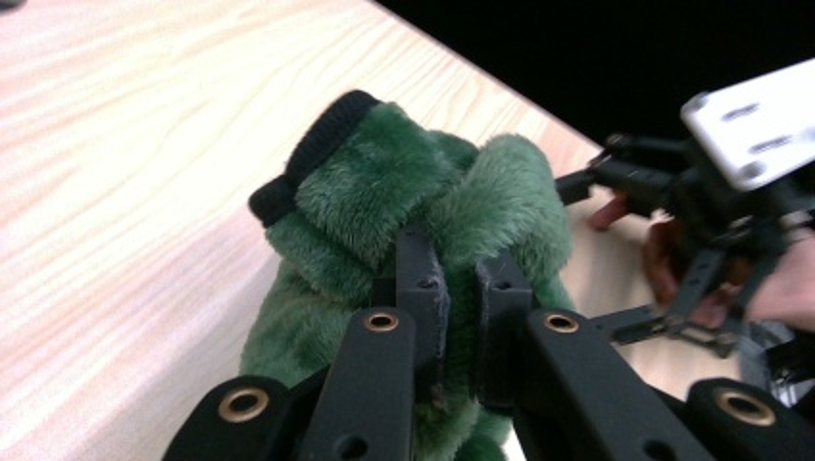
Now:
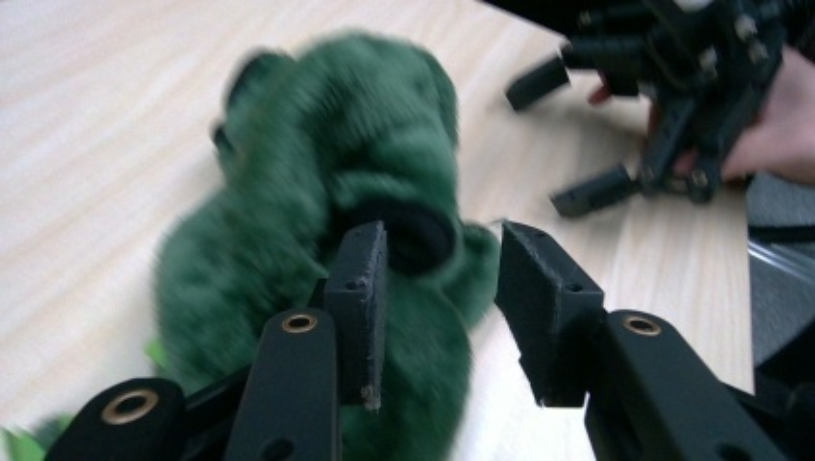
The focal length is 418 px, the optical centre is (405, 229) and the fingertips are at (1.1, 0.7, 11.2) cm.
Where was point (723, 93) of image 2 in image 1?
[749, 254]
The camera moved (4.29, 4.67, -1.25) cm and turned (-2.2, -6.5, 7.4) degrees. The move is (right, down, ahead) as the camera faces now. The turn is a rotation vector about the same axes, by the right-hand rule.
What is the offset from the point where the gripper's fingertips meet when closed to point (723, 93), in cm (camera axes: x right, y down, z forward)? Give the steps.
Same point in image 1: (749, 254)
Lens distortion: small
With the camera's turn undone = (749, 254) rotated by (2.2, 6.5, -7.4) degrees = (837, 187)
Shift in x = 837 - 723 = 114 px
Pixels from centre = 837 - 405 = 432 px
Depth = (focal length * move right - pixels from centre * move ahead) / shift = (418 * 4.29 - 432 * (-1.25)) / 114 = (1793.22 - (-540)) / 114 = 2333.22 / 114 = 20.5 cm
Right of the camera ≈ 15.8 cm
Down from the camera ≈ -6.8 cm
Offset = (right, down, depth) - fingertips = (15.8, -6.8, 20.5) - (1.1, 0.7, 11.2) = (14.7, -7.5, 9.3) cm
Between the fingers? no
